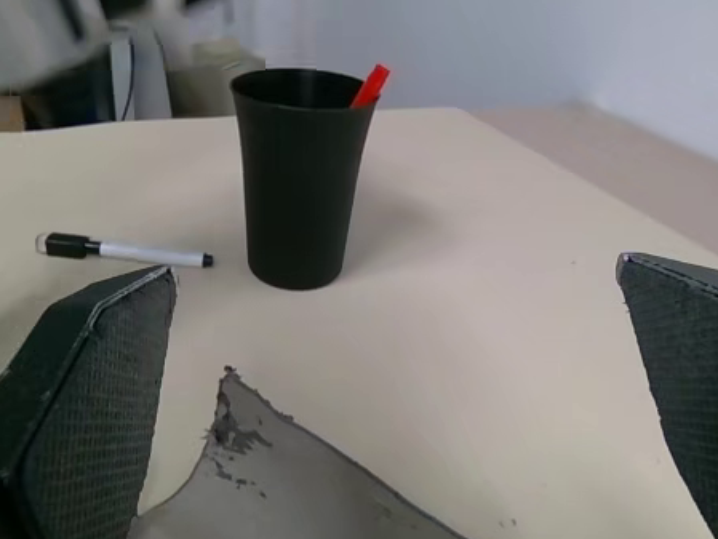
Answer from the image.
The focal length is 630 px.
[INFO] camera range to the spot at (283, 490): 24 cm
[INFO] the spot at (136, 296) distance to camera: 8 cm
[INFO] Distance (the spot at (283, 490), the spot at (205, 480)): 3 cm
[INFO] the spot at (335, 255) vs the spot at (374, 528) closest: The spot at (374, 528)
